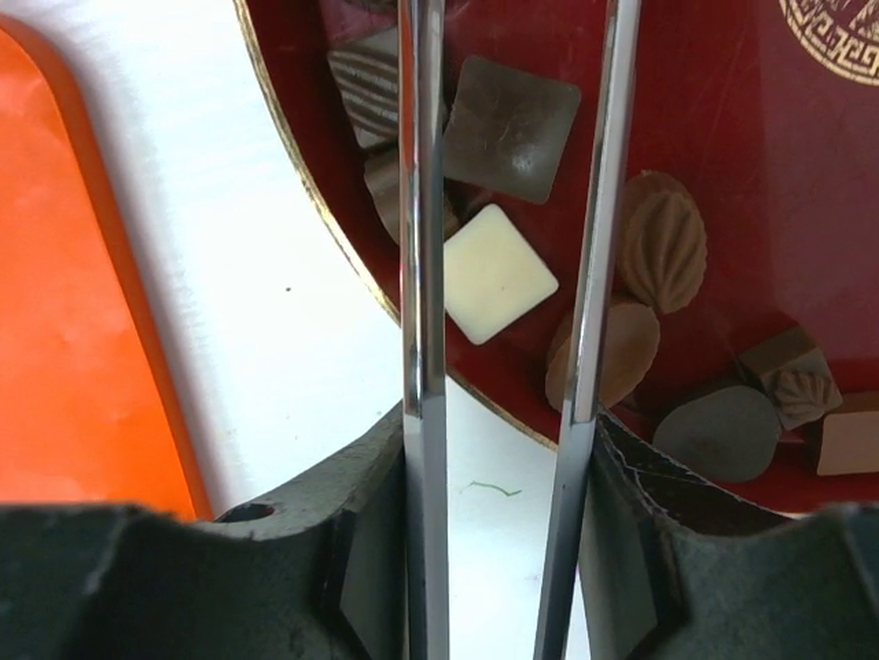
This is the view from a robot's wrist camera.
From where this photo was taken, how far away is the red plate located at [870, 138] in millimetres? Reply in plain English. Close to 150 mm.
Confirm or deny: the chocolate located at [514, 109] is wider than 12 mm. Answer yes or no. Yes
